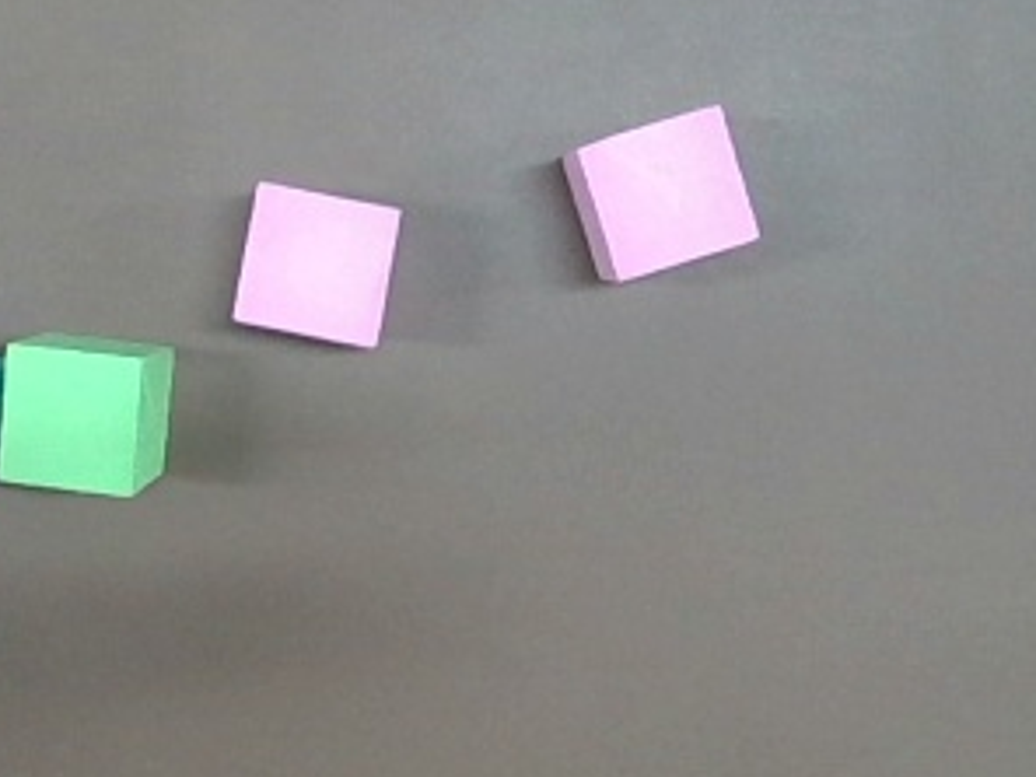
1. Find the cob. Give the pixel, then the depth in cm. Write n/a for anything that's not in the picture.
n/a
